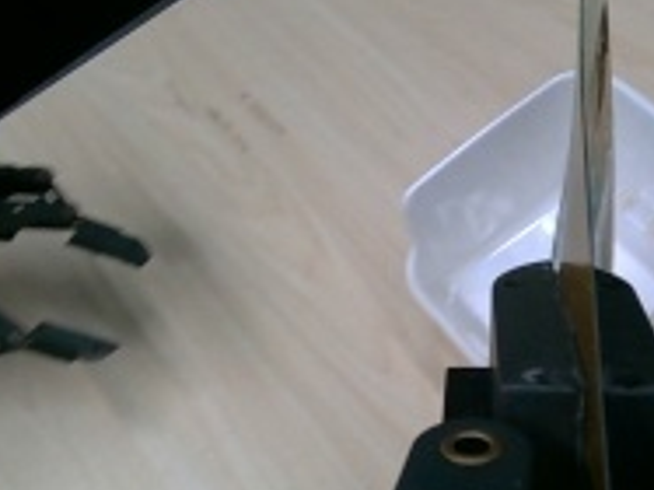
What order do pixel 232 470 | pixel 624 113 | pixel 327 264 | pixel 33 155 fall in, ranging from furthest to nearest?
pixel 33 155 → pixel 327 264 → pixel 232 470 → pixel 624 113

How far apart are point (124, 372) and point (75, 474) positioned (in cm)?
6.1

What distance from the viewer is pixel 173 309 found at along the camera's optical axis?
1.596 feet

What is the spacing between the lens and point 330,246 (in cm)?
47.5

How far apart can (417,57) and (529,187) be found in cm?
15.2

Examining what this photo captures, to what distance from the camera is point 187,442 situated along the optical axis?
0.442m

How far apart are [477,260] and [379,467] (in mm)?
127

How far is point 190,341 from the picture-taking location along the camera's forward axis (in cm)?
47.2

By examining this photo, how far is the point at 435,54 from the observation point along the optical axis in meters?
0.526

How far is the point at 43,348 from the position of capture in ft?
1.377

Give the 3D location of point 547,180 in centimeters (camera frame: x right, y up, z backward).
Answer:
(12.7, 3.8, -42.8)

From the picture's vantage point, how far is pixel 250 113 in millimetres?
544

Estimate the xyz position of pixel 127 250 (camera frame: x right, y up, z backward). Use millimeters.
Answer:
(-107, -3, -451)

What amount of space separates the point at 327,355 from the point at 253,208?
0.384 feet

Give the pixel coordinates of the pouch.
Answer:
[589,71]

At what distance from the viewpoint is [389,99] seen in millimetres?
518

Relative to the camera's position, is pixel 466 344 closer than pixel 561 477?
No

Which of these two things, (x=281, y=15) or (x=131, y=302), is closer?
(x=131, y=302)
